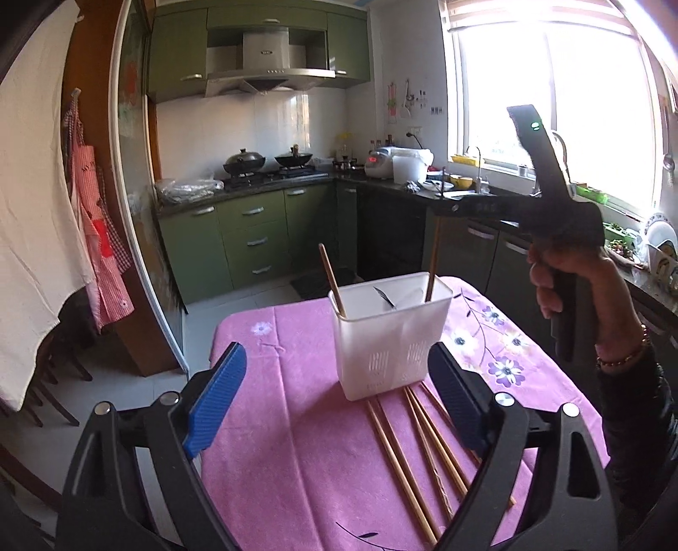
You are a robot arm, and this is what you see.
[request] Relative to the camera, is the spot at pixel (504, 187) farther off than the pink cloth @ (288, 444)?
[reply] Yes.
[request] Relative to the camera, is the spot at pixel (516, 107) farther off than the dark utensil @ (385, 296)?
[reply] No.
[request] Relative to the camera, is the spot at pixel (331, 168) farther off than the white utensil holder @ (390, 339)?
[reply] Yes.
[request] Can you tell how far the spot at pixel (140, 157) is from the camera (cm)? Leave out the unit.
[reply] 110
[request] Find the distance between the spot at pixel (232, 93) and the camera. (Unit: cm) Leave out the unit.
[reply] 164
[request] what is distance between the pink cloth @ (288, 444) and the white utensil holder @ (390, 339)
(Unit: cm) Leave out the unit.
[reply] 19
